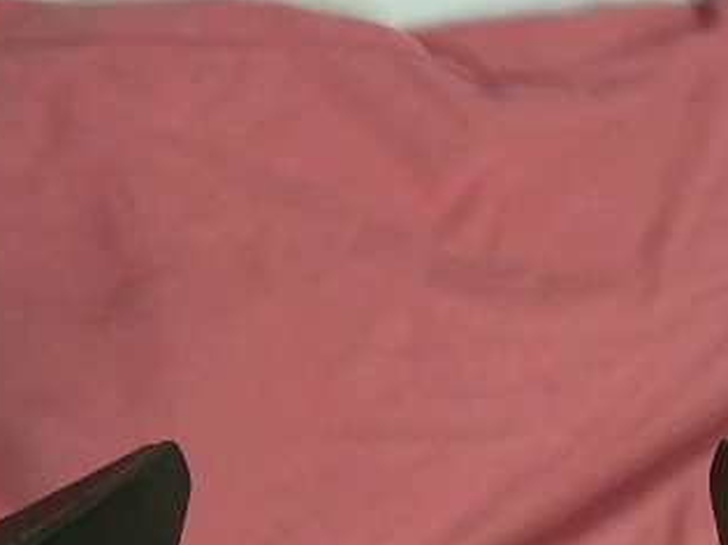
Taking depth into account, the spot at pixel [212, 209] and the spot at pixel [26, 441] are 8.3 centimeters apart.
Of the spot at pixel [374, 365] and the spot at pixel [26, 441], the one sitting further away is the spot at pixel [374, 365].
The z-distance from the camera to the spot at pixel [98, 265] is 26.0 centimeters.
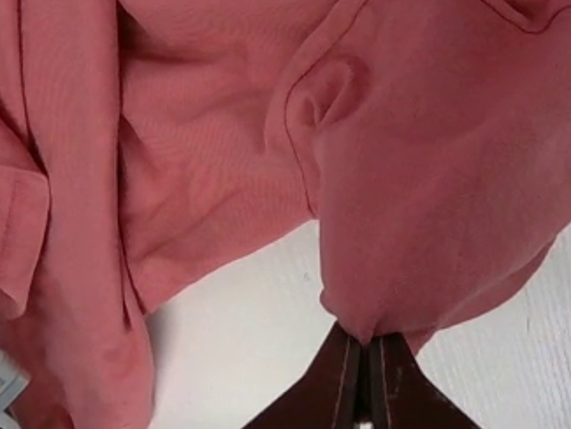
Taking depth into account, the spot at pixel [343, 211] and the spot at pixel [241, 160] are 14.8 centimeters apart.
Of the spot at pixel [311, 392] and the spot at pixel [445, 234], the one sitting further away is the spot at pixel [445, 234].
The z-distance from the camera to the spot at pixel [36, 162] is 33.6 centimeters.
